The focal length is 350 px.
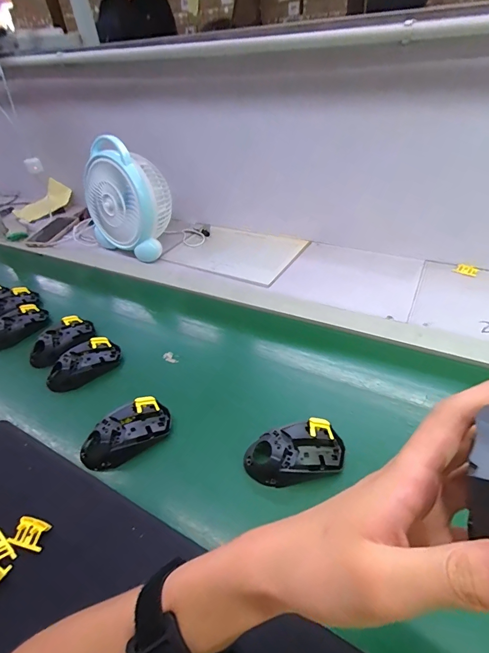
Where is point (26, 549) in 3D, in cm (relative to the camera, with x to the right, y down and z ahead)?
(-22.7, 23.2, 36.5)

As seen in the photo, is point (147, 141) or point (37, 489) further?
point (147, 141)

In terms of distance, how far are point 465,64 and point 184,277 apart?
0.70m

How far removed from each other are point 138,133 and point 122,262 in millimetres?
505

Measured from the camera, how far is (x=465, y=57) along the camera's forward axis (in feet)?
2.19

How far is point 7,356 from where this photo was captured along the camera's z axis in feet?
2.08

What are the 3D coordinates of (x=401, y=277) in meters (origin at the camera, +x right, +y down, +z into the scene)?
(0.381, -0.118, 0.850)

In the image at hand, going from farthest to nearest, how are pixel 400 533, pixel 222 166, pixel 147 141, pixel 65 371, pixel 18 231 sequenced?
pixel 222 166, pixel 147 141, pixel 18 231, pixel 65 371, pixel 400 533

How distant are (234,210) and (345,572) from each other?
4.444 ft

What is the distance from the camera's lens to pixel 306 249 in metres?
0.84

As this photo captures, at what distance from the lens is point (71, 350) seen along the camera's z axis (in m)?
0.57

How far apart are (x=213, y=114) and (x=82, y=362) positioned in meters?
0.93

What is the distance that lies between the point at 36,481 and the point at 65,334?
26.5 cm

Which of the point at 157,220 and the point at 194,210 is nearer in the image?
the point at 157,220

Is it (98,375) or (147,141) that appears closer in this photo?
(98,375)

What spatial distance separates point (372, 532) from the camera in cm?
15.6

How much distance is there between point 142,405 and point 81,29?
53.00 inches

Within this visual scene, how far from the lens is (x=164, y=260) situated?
2.808ft

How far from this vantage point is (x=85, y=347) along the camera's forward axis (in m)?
0.58

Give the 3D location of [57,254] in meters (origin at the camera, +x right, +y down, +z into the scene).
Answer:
(-0.501, -0.193, 0.940)

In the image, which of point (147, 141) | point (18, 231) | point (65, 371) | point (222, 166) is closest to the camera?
point (65, 371)

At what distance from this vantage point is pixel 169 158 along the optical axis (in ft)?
3.98

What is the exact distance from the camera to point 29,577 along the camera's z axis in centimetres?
35.4
